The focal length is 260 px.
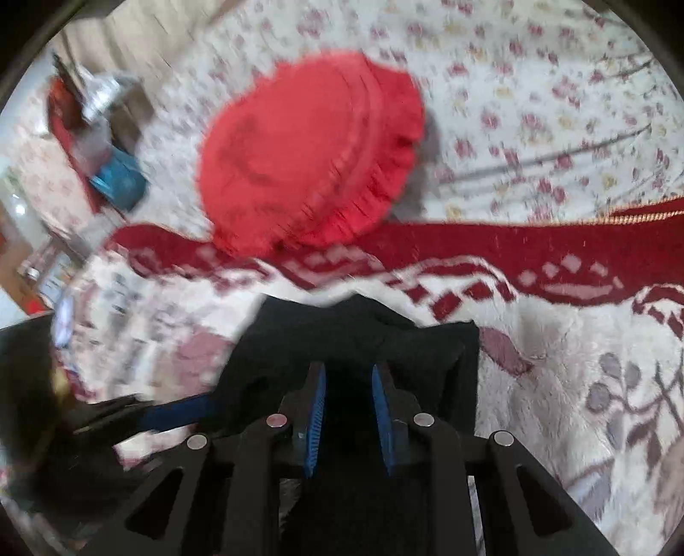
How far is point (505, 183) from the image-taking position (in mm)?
284

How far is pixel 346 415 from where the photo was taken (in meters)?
0.123

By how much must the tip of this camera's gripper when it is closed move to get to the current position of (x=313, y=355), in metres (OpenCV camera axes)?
(-0.018, -0.008, 0.014)

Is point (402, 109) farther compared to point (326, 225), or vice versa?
point (326, 225)

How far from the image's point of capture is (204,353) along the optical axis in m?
0.261

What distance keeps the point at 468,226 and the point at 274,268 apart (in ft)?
0.810

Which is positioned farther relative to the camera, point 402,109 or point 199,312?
point 199,312

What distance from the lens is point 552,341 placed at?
6.05 inches

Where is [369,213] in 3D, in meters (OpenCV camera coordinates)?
(0.032, -0.113, 0.316)

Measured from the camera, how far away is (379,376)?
0.357ft

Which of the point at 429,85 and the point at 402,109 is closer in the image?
the point at 402,109

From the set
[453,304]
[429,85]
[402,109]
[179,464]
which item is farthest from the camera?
[429,85]

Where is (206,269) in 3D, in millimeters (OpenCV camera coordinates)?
(-231, -57, 397)

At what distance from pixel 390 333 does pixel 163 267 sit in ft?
1.918

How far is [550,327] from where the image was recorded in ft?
0.530

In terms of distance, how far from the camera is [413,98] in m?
0.240

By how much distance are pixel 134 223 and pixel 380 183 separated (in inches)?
27.73

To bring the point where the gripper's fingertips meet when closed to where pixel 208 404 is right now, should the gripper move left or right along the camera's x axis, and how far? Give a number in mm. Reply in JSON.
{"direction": "left", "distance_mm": 93}

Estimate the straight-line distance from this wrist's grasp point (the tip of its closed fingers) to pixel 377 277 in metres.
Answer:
0.147

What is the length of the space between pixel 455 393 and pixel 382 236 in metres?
0.216

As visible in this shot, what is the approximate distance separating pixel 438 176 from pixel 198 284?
1.287 feet

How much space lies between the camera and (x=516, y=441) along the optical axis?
0.062 meters

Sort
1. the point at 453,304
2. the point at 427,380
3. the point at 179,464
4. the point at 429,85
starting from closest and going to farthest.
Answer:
the point at 179,464 < the point at 427,380 < the point at 453,304 < the point at 429,85

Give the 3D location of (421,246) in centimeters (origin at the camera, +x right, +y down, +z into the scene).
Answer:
(8.4, -6.2, 27.5)

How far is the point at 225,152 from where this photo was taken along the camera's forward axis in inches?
13.18

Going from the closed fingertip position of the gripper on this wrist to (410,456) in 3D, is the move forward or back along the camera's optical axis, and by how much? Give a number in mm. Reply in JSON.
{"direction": "back", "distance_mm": 61}

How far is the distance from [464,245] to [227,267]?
0.326 meters
